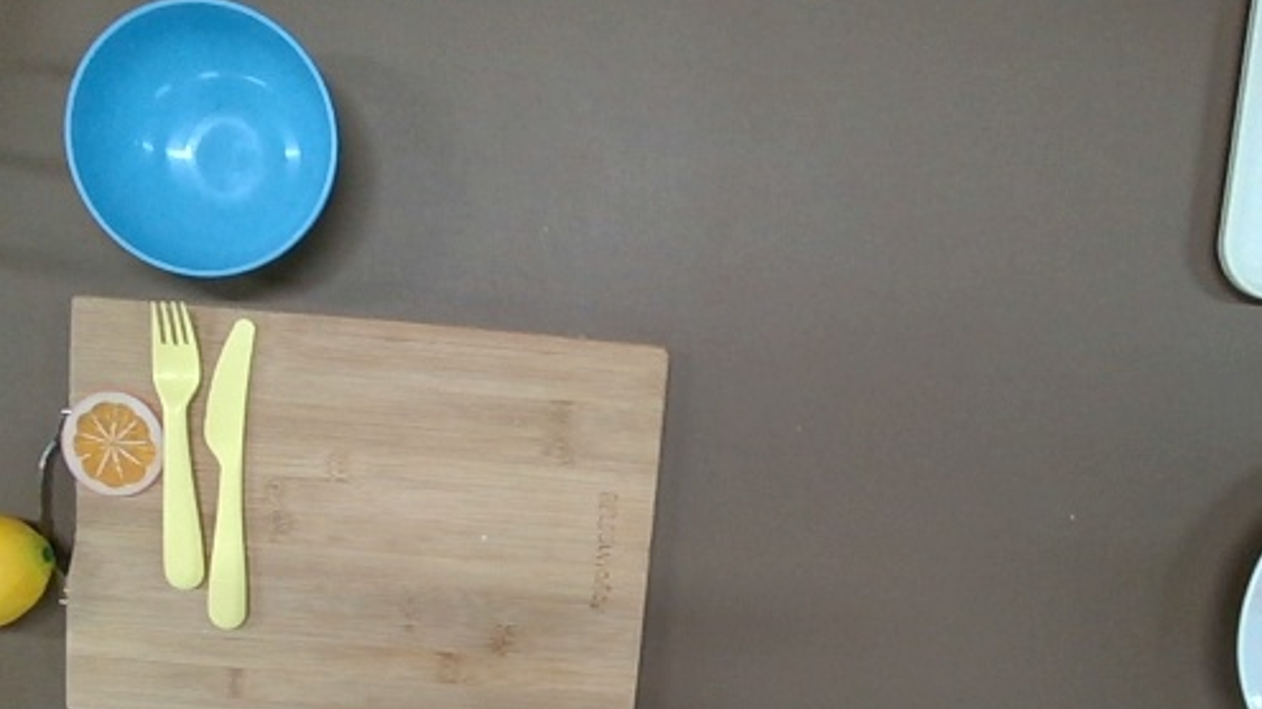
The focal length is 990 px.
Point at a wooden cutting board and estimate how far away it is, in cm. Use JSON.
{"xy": [368, 529], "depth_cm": 55.9}
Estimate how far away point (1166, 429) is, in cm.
57.9
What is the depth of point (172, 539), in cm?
55.0
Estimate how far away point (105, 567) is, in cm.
55.6
